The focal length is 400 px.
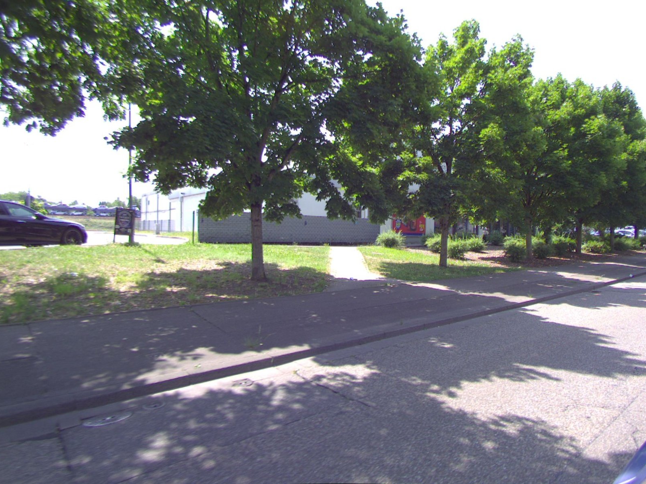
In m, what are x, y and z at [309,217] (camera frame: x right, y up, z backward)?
(-0.76, 1.28, -21.97)

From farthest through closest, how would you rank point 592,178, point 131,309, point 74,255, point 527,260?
point 527,260 → point 592,178 → point 74,255 → point 131,309

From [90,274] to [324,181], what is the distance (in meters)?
6.12

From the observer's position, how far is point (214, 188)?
11298mm

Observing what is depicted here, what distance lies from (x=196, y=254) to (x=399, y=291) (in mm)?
7302

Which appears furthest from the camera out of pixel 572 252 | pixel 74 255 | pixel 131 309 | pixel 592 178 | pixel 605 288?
pixel 572 252

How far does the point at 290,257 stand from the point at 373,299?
22.1ft

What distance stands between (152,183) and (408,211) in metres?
8.93

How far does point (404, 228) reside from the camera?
26480mm

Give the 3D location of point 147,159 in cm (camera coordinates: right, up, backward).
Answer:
(-343, 155, -803)

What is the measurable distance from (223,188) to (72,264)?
13.1 feet

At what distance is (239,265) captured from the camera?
40.5ft

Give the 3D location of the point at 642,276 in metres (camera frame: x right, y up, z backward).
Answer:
(13.08, -1.35, -15.85)

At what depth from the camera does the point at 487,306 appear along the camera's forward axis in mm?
8304

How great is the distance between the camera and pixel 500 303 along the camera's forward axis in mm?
8695

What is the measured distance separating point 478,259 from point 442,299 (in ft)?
36.4

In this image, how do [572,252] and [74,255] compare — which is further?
[572,252]

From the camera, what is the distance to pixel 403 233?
26502 millimetres

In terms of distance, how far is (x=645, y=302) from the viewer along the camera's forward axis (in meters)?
9.41

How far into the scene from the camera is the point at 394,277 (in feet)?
40.6

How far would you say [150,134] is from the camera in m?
7.74

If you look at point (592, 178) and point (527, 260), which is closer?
point (592, 178)
